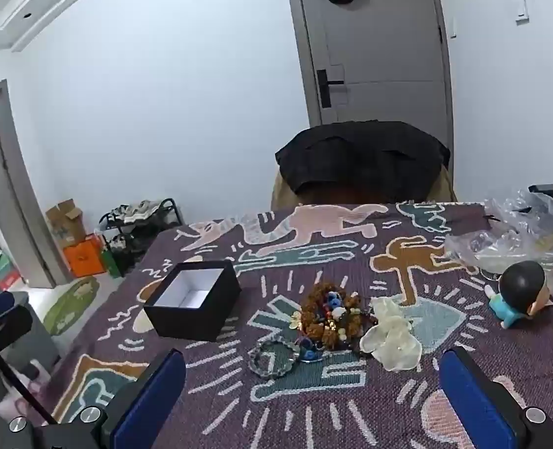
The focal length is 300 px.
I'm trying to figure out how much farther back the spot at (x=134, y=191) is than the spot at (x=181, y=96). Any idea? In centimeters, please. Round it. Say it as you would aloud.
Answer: thirty-five centimetres
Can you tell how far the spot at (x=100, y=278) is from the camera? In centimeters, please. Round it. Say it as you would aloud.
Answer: two hundred thirty-two centimetres
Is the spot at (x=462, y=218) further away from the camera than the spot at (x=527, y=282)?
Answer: yep
